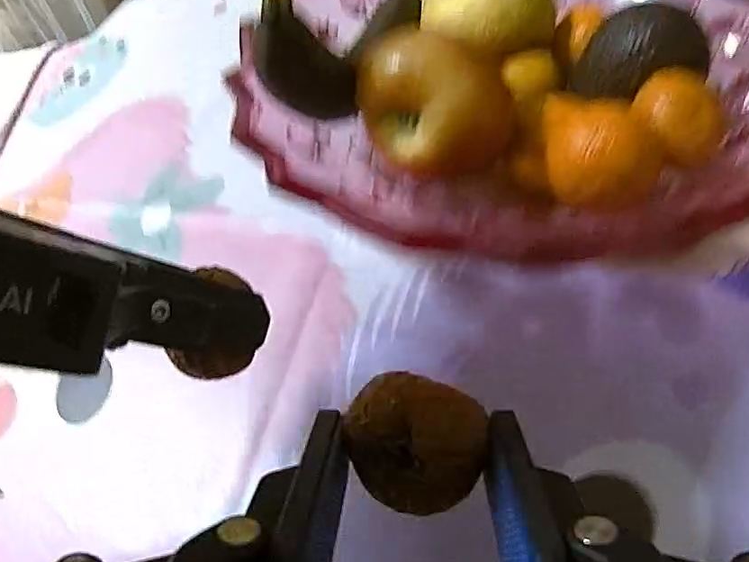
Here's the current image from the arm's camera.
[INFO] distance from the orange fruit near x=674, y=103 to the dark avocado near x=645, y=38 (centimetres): 4.5
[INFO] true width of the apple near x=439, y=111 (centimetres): 6.6
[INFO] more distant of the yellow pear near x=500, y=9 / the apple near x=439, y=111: yellow pear
